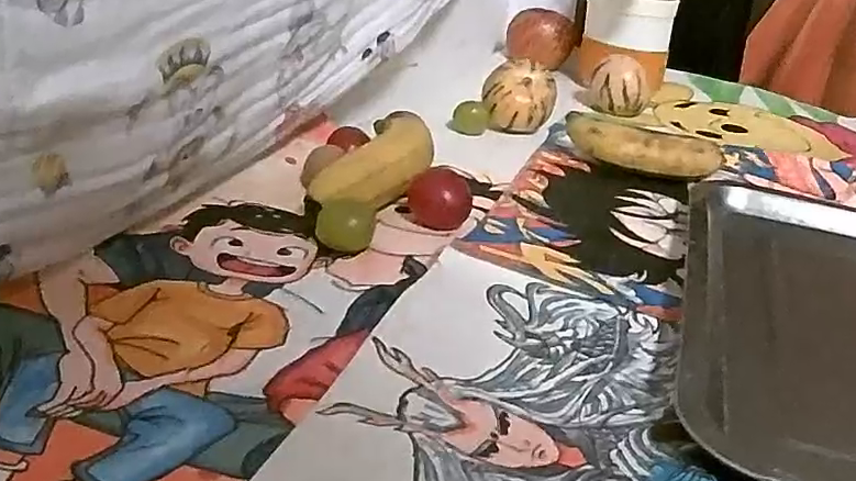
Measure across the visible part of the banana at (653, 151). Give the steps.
Real size ≈ 10.3 cm
Opposite edges: (567, 130), (719, 167)
Apparent size = √((719 − 567)² + (167 − 130)²) = 156 px
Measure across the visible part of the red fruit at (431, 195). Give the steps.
Real size ≈ 3.3 cm
Opposite edges: (408, 188), (472, 209)
Apparent size = √((472 − 408)² + (209 − 188)²) = 67 px
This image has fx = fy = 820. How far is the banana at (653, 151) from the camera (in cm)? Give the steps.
Depth = focal length × real size ÷ apparent size = 820 × 10.3 ÷ 156 = 54.1 cm
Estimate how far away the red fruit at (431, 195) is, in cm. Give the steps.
Depth = focal length × real size ÷ apparent size = 820 × 3.3 ÷ 67 = 40.4 cm
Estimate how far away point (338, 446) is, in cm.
24.8
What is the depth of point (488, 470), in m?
0.247
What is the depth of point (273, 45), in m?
0.378
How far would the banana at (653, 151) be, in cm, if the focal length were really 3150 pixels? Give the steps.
Depth = focal length × real size ÷ apparent size = 3150 × 10.3 ÷ 156 = 208.0 cm
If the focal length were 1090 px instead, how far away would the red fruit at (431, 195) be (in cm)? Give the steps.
Depth = focal length × real size ÷ apparent size = 1090 × 3.3 ÷ 67 = 53.7 cm
